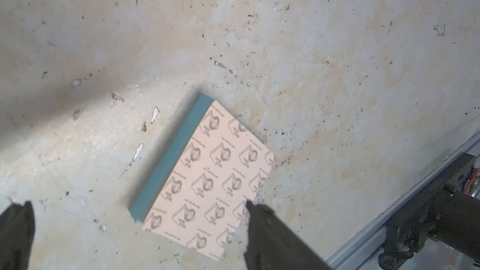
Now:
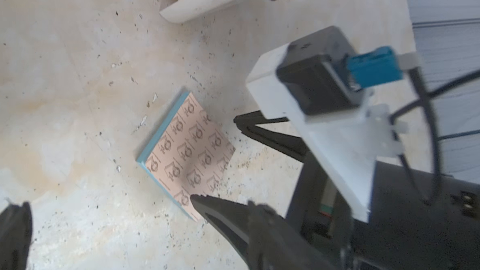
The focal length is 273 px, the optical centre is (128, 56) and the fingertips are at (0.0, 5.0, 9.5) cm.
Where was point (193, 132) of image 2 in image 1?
[216, 155]
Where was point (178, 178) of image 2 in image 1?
[193, 223]
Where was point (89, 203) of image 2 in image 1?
out of view
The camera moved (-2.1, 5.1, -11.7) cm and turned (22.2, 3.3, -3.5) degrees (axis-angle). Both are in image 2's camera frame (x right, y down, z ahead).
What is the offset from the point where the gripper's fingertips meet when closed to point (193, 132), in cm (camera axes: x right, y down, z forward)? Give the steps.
In image 1: (216, 155)
Lens distortion: small
With the camera's turn undone = (216, 155) rotated by (-22.2, -3.3, 3.5) degrees = (208, 306)
Disparity in y = 306 - 132 = 174 px
Pixels from centre = 306 - 56 = 250 px
Depth = (focal length × move down - pixels from centre × move ahead) / disparity = (273 × 5.1 - 250 × (-11.7)) / 174 = (1392.3 - (-2925)) / 174 = 4317.3 / 174 = 24.8 cm
Right of the camera ≈ 5.9 cm
Down from the camera ≈ 6.4 cm
Offset = (right, down, depth) - fingertips = (5.9, 6.4, 24.8) - (0.0, 5.0, 9.5) = (5.9, 1.4, 15.3) cm
Would the fingertips close on that exact spot? no
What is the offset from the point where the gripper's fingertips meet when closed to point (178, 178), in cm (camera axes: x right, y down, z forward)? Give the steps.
In image 1: (193, 223)
Lens distortion: small
With the camera's turn undone = (193, 223) rotated by (-22.2, -3.3, 3.5) degrees = (182, 428)
Disparity in y = 428 - 178 = 250 px
Pixels from centre = 428 - 56 = 372 px
Depth = (focal length × move down - pixels from centre × move ahead) / disparity = (273 × 5.1 - 372 × (-11.7)) / 250 = (1392.3 - (-4352.4)) / 250 = 5744.7 / 250 = 23.0 cm
Right of the camera ≈ 4.2 cm
Down from the camera ≈ 9.6 cm
Offset = (right, down, depth) - fingertips = (4.2, 9.6, 23.0) - (0.0, 5.0, 9.5) = (4.2, 4.6, 13.5) cm
Would the fingertips close on that exact spot? no
